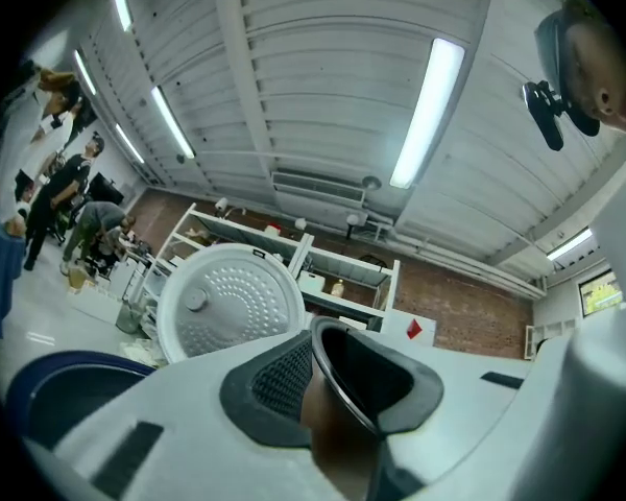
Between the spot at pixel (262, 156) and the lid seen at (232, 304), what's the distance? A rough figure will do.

207 centimeters

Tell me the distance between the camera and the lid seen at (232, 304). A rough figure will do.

25 centimeters

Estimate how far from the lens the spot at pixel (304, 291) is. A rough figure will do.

143 centimeters

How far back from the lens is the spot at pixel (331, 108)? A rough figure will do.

120 centimeters

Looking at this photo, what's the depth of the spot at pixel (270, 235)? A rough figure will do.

173 centimeters

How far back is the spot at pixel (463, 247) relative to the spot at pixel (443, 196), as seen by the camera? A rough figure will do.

47 centimeters

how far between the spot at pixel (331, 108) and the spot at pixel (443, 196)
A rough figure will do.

158 centimeters

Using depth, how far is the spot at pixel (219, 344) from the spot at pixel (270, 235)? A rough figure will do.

157 centimeters

